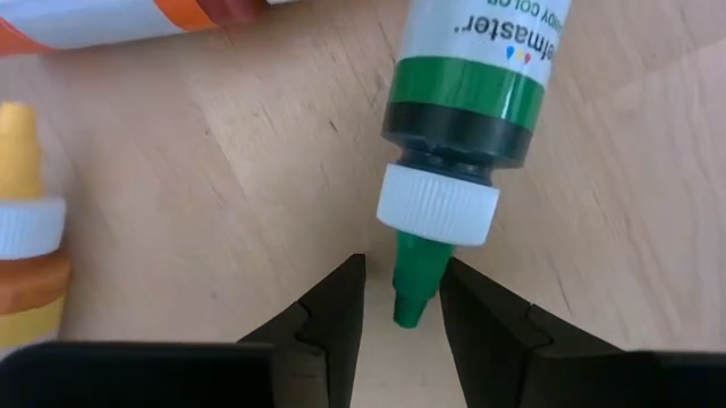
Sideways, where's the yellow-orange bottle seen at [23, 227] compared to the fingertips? 10.1 cm left
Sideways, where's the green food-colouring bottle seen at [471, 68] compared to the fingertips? 1.1 cm right
